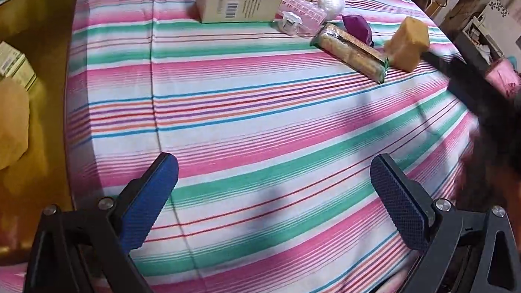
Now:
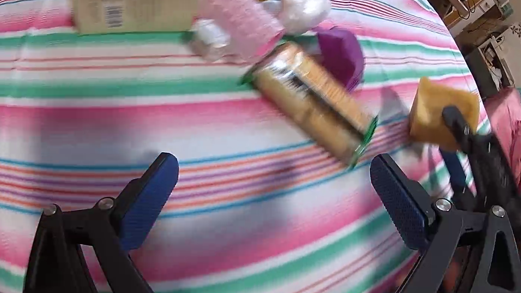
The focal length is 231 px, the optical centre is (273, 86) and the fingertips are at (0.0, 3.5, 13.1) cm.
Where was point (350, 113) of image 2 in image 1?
[373, 52]
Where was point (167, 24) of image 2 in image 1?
[261, 16]
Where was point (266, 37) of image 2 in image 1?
[319, 19]
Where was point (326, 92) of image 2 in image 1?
[357, 44]
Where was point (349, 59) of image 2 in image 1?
[364, 28]
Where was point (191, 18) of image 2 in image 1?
[274, 14]
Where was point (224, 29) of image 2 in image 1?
[298, 15]
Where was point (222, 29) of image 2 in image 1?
[298, 15]
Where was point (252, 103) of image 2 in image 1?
[320, 54]
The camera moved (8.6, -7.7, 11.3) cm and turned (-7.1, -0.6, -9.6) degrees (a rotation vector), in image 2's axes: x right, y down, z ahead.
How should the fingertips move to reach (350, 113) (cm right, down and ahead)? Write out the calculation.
Match in image 1: (373, 52)
Lens distortion: small
Without the rotation = (373, 52) rotated by (7.1, 0.6, 9.6) degrees = (385, 40)
Parallax in y = 40 − 113 = -73 px
Pixels from centre = 40 − 86 = -46 px
Depth = (focal length × move down − pixels from centre × move ahead) / parallax = (231 × (-7.7) − (-46) × 11.3) / (-73) = (-1778.7 − (-519.8)) / (-73) = -1258.9 / (-73) = 17.2 cm
Right of the camera ≈ 6.0 cm
Down from the camera ≈ 2.1 cm
From the fingertips = (right, down, depth) − fingertips = (6.0, 2.1, 17.2) − (0.0, 3.5, 13.1) = (6.0, -1.4, 4.1) cm
Between the fingers? no
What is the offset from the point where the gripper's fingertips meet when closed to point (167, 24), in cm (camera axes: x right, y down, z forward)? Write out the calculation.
Match in image 1: (261, 16)
Lens distortion: too large to triangulate
Depth by eye ≈ 15.8 cm
Right of the camera ≈ -8.1 cm
Down from the camera ≈ -4.7 cm
From the fingertips = (right, down, depth) − fingertips = (-8.1, -4.7, 15.8) − (0.0, 3.5, 13.1) = (-8.1, -8.2, 2.7) cm
Between the fingers? no
